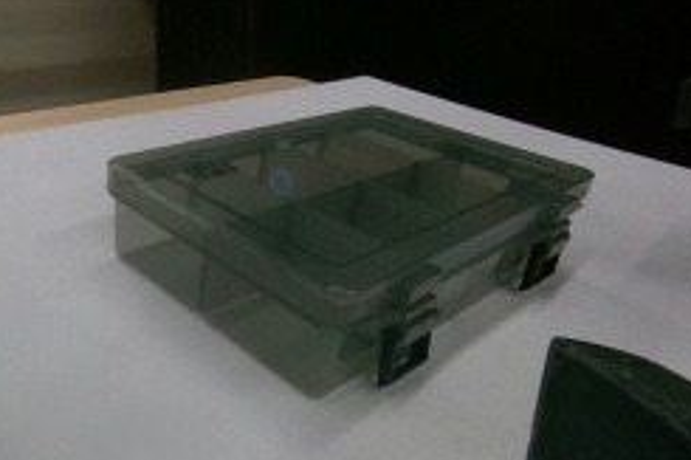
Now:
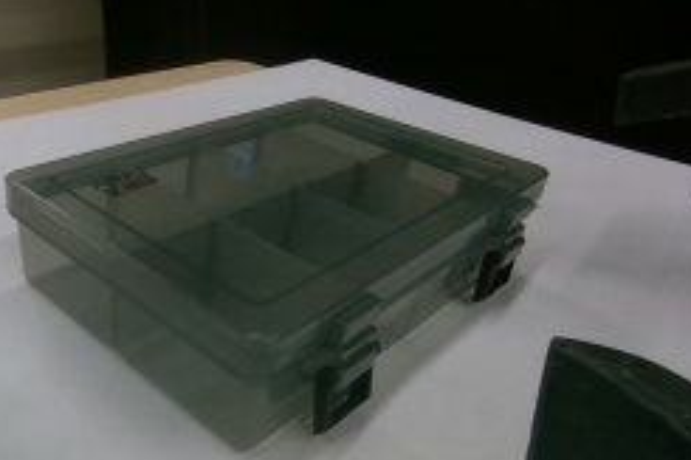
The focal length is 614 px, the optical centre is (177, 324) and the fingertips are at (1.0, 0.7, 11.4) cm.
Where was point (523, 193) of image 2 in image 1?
[569, 191]
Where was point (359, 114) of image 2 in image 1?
[415, 121]
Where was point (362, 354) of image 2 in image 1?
[423, 317]
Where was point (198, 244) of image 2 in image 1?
[278, 221]
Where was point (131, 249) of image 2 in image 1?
[225, 222]
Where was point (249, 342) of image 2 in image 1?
[330, 295]
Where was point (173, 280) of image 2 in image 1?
[263, 246]
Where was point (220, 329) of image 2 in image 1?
[304, 284]
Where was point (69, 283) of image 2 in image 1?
[159, 257]
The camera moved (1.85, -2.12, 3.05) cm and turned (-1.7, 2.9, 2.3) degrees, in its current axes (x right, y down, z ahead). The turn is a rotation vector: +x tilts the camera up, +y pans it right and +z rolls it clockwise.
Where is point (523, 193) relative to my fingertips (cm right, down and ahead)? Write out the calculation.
In image 1: (569, 191)
Lens distortion: small
With the camera's turn undone = (569, 191) rotated by (1.7, -2.9, -2.3) degrees = (523, 161)
Shift in y = 161 − 193 = -32 px
Pixels from centre = 161 − 324 = -163 px
Depth = (focal length × move down − pixels from centre × move ahead) ÷ shift = (614 × (-2.12) − (-163) × 3.05) ÷ (-32) = (-1301.68 − (-497.15)) ÷ (-32) = -804.53 ÷ (-32) = 25.1 cm
Right of the camera = (x − centre x) × depth ÷ focal length = (523 − 177) × 25.1 ÷ 614 = 14.1 cm
Down from the camera = (y − centre y) × depth ÷ focal length = (193 − 324) × 25.1 ÷ 614 = -5.4 cm
From the fingertips = (right, down, depth) − fingertips = (14.1, -5.4, 25.1) − (1.0, 0.7, 11.4) = (13.1, -6.1, 13.7) cm
Would the fingertips close on that exact spot? no
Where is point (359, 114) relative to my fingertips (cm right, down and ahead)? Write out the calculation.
In image 1: (415, 121)
Lens distortion: small
With the camera's turn undone = (415, 121) rotated by (1.7, -2.9, -2.3) degrees = (374, 96)
Shift in y = 96 − 114 = -18 px
Pixels from centre = 96 − 324 = -228 px
Depth = (focal length × move down − pixels from centre × move ahead) ÷ shift = (614 × (-2.12) − (-228) × 3.05) ÷ (-18) = (-1301.68 − (-695.4)) ÷ (-18) = -606.28 ÷ (-18) = 33.7 cm
Right of the camera = (x − centre x) × depth ÷ focal length = (359 − 177) × 33.7 ÷ 614 = 10.0 cm
Down from the camera = (y − centre y) × depth ÷ focal length = (114 − 324) × 33.7 ÷ 614 = -11.5 cm
From the fingertips = (right, down, depth) − fingertips = (10.0, -11.5, 33.7) − (1.0, 0.7, 11.4) = (9.0, -12.2, 22.3) cm
Would the fingertips close on that exact spot? no
